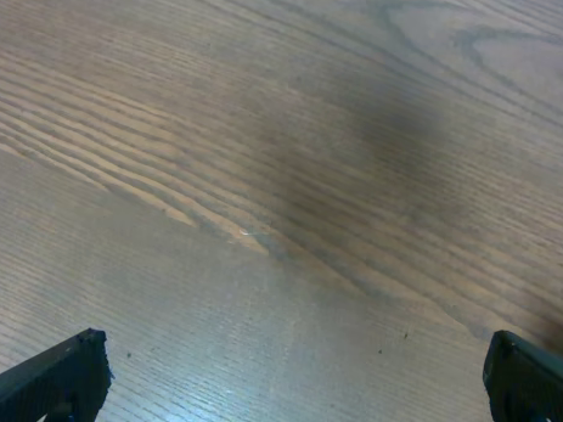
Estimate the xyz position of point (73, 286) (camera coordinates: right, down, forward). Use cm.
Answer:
(-15.5, 5.6, 29.6)

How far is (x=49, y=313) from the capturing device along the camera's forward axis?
29.0cm

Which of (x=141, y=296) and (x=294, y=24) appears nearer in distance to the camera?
(x=141, y=296)

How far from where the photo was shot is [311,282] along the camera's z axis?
0.975ft

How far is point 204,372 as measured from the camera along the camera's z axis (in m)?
0.28

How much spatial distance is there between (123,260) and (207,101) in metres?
0.15

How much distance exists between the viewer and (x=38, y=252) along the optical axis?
0.30 meters

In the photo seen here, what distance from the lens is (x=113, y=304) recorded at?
292 millimetres

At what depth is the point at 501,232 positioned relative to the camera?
1.012 ft

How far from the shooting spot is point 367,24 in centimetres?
36.0

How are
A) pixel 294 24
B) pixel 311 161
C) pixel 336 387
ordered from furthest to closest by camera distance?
pixel 294 24 → pixel 311 161 → pixel 336 387

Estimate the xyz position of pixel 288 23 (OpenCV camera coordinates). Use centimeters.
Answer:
(0.7, -17.1, 36.0)

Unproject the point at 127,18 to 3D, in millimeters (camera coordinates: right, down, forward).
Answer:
(-140, -174, 360)

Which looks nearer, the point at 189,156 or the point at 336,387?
the point at 336,387

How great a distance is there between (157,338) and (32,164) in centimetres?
17.5

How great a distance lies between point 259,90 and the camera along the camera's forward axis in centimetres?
34.1

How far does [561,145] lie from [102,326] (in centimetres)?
39.7

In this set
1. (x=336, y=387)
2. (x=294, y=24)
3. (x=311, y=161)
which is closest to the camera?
(x=336, y=387)

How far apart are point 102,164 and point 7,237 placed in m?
0.09

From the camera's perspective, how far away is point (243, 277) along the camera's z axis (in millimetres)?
298

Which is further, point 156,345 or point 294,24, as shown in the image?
point 294,24

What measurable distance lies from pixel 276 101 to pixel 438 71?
5.80 inches

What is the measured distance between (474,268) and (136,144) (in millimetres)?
287
